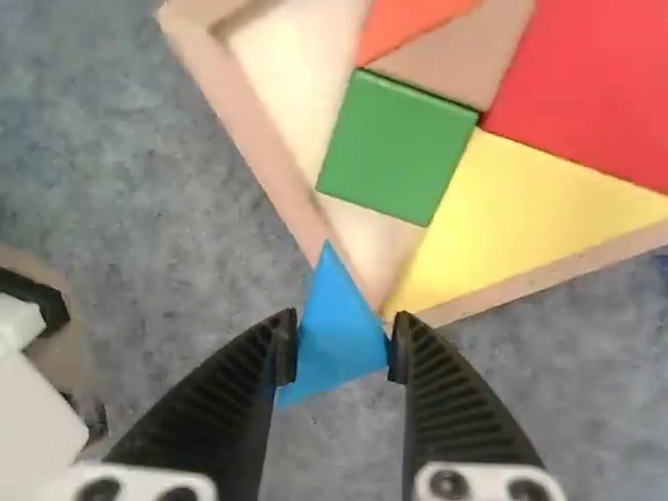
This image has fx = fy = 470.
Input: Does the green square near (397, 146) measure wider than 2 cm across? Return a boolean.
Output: true
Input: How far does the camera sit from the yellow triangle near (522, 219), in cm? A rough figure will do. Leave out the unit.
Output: 14
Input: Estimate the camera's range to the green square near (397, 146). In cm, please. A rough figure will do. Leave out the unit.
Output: 13
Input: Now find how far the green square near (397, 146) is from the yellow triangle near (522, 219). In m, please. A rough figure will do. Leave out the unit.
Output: 0.04
